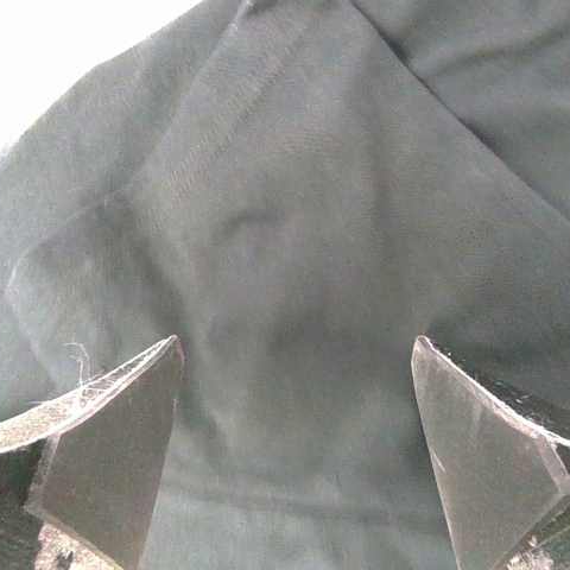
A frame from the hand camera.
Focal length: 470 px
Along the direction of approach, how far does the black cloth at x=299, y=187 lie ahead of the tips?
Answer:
5.0 centimetres.
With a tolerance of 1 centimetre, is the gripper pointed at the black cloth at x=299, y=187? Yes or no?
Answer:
No.
